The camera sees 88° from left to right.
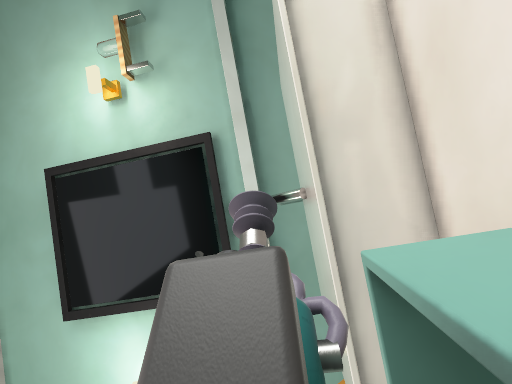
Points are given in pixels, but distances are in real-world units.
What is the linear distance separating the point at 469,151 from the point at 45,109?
2.126 metres

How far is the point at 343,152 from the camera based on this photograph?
0.388 meters

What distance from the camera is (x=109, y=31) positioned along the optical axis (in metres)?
1.621

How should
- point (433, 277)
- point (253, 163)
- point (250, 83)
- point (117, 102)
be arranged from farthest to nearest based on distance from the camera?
point (117, 102), point (250, 83), point (253, 163), point (433, 277)

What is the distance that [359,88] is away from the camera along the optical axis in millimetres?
389

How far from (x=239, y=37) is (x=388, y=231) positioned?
149.4 centimetres

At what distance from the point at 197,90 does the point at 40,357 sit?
1.848m

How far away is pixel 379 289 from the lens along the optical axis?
0.177 metres

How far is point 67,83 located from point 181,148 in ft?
2.836

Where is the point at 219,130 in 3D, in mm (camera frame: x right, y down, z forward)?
(-207, -348, 1498)

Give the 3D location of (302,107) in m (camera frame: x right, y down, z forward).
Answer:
(0.068, -0.124, 0.387)

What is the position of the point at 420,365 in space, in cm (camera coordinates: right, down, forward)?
(10.7, 11.2, 17.1)

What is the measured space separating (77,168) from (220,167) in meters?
0.848

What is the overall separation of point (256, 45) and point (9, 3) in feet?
5.524

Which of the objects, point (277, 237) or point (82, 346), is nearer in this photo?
point (277, 237)

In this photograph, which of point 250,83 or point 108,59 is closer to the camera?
point 250,83

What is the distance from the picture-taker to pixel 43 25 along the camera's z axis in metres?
1.688

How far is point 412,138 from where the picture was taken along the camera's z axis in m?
0.376

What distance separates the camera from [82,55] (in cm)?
164.0

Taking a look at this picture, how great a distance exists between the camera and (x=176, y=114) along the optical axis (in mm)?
1538

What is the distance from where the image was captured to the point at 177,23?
1.562 m

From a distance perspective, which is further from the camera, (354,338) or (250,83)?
(250,83)

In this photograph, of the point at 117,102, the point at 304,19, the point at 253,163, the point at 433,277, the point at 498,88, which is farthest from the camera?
the point at 117,102
